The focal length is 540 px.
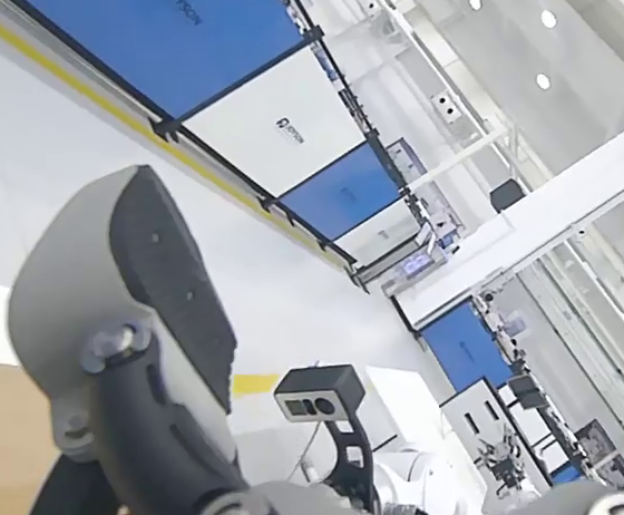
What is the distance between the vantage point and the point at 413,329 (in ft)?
21.47

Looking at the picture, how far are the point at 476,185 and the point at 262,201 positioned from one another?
137.44 inches

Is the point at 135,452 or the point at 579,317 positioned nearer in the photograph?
the point at 135,452

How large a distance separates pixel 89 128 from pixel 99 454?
109.48 inches

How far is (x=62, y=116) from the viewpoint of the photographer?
2.45 meters

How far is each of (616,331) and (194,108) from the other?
6142 mm

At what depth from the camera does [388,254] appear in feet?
19.93

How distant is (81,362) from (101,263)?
15 millimetres

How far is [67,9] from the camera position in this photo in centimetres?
249.7

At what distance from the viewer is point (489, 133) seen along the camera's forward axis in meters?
6.88

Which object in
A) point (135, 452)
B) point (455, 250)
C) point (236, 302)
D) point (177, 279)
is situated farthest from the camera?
point (455, 250)

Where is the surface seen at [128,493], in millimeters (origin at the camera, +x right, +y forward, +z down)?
(-23, 77, 29)

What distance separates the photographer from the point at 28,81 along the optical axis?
2340 mm

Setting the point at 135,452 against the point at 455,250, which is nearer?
the point at 135,452

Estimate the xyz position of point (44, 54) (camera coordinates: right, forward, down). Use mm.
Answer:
(-1210, 2566, -923)

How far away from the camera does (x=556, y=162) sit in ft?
20.80

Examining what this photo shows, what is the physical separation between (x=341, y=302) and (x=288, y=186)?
4.052 ft

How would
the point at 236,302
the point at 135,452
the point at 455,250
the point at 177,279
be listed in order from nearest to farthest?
the point at 135,452 → the point at 177,279 → the point at 236,302 → the point at 455,250

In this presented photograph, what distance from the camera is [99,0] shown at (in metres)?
2.52

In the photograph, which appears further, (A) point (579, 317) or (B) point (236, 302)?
(A) point (579, 317)

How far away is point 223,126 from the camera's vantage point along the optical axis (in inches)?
139.79

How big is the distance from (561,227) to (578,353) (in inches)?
84.37

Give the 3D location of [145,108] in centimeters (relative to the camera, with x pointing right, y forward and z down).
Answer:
(-96.7, 327.0, -87.3)
